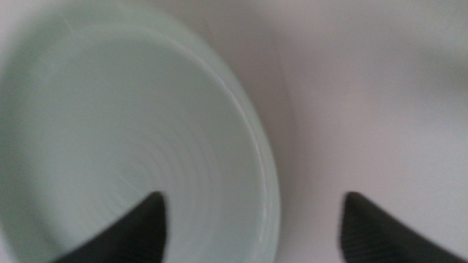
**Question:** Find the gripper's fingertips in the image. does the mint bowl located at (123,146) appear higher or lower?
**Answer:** higher

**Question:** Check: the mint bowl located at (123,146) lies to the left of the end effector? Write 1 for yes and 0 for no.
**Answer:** 1

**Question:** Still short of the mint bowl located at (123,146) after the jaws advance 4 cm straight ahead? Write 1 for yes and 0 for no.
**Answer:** 1

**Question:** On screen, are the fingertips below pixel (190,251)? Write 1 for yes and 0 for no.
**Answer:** 0

